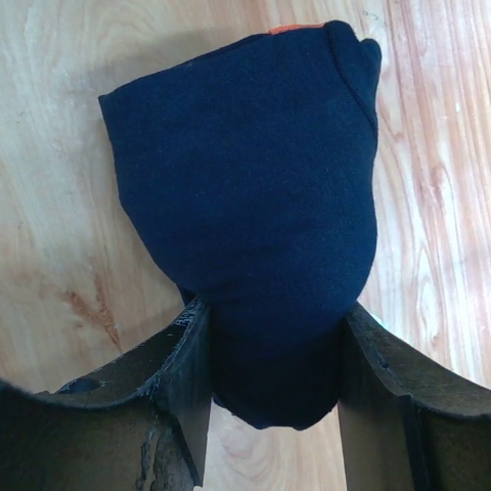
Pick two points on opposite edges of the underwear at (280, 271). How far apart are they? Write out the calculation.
Actual size ≈ 10.3 cm
Opposite edges: (233, 43), (312, 424)
Apparent size = √((312 − 233)² + (424 − 43)²) = 389 px
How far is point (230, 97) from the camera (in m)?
0.100
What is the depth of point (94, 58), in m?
0.131
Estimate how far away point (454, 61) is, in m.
0.188
